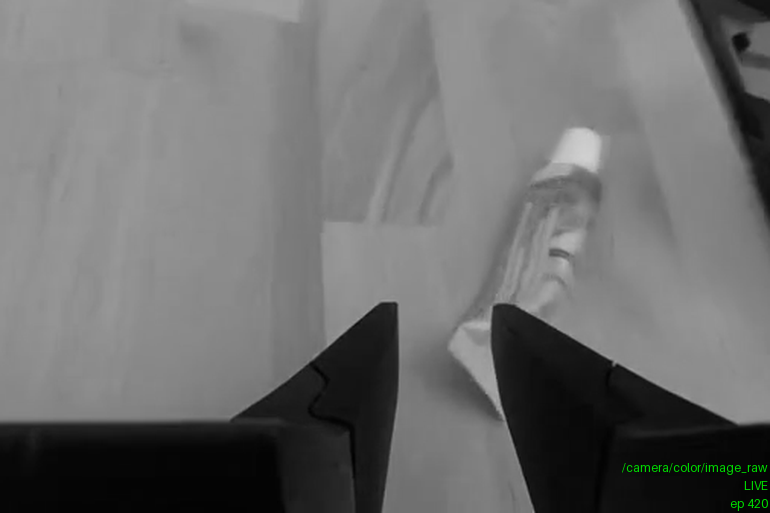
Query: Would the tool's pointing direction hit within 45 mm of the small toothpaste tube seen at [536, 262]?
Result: Yes.
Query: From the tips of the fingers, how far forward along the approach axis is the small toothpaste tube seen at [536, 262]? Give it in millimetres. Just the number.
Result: 40
